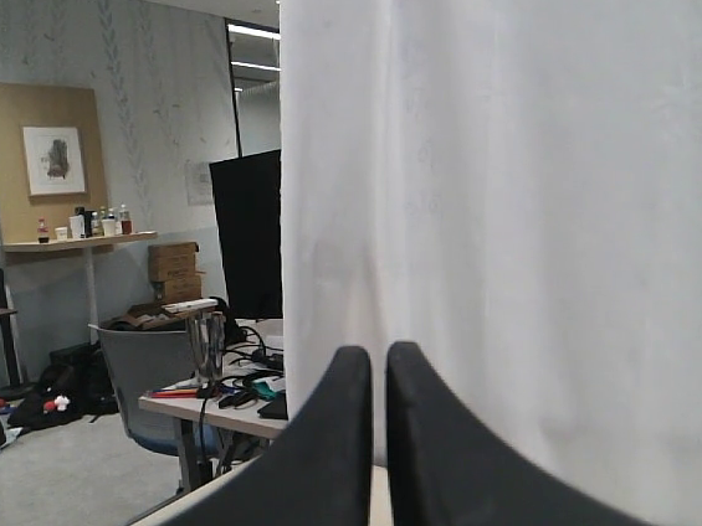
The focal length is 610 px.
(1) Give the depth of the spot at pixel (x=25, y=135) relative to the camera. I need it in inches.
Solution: 197.1in
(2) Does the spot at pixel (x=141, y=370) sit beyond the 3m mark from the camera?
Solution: nope
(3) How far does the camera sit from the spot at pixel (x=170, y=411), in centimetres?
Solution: 151.0cm
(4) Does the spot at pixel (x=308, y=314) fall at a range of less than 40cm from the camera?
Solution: nope
